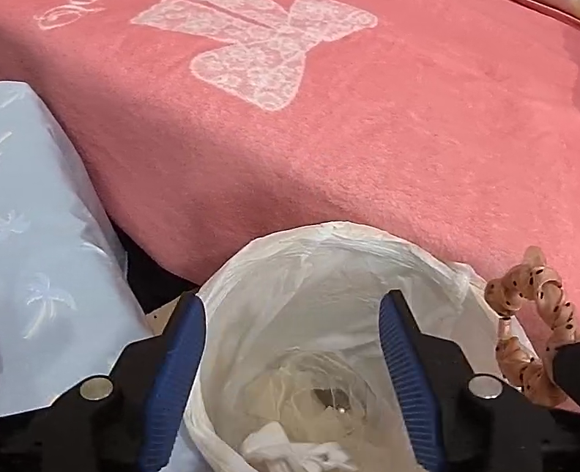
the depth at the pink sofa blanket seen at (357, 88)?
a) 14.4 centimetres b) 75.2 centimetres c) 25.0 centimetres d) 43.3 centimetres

d

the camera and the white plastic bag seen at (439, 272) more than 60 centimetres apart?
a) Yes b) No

b

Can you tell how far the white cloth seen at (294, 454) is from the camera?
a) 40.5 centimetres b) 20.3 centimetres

a

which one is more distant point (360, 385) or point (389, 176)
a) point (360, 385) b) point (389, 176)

a

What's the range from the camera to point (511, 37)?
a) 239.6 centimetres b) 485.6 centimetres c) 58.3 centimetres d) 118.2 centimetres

c

